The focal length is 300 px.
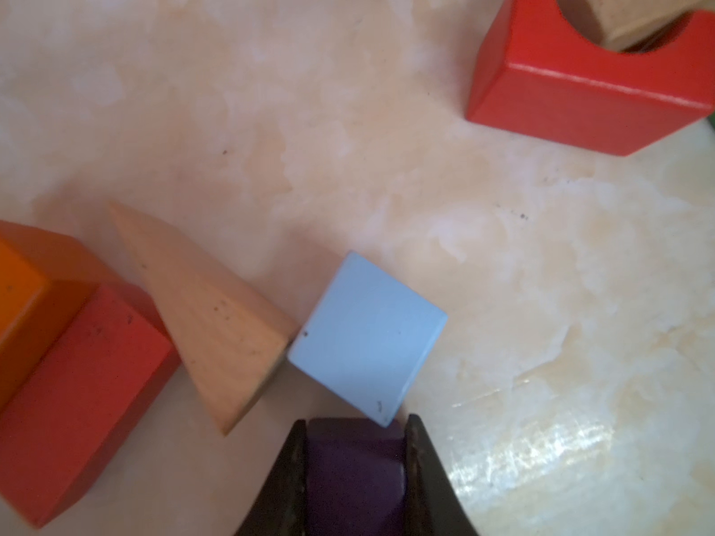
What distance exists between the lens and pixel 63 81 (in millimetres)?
108

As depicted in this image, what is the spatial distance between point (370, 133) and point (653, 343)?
0.118m

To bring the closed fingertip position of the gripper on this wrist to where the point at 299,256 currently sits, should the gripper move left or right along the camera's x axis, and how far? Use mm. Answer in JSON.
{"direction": "left", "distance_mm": 17}

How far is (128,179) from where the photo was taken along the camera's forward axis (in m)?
0.106

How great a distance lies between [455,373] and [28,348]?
4.92 inches

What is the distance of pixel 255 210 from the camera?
106mm

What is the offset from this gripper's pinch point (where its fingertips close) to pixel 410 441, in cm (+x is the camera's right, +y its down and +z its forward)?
(1.8, -0.5, -1.4)

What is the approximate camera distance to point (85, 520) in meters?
0.095

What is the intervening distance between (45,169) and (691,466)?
0.242 m

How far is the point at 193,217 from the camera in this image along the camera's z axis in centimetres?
10.5

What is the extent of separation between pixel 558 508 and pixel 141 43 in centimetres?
21.2

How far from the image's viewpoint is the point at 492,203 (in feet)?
0.354

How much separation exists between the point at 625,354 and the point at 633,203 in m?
0.049

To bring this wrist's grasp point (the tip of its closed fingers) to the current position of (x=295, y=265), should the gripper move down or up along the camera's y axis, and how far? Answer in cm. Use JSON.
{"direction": "up", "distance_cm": 4.9}

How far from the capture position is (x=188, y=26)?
111mm

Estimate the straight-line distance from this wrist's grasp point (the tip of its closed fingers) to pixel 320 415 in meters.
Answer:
0.010

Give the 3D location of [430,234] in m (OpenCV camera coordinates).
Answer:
(0.025, -0.011, 0.107)

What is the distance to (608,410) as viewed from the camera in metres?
0.103

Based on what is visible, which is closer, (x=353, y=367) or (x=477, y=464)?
(x=353, y=367)

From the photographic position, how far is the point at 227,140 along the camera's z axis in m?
0.108

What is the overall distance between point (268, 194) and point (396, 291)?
60mm

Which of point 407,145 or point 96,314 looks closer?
point 96,314

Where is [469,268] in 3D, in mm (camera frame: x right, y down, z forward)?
(39, 0, 106)

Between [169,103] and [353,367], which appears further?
[169,103]

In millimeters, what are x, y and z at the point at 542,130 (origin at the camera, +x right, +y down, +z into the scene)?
(63, -44, 104)
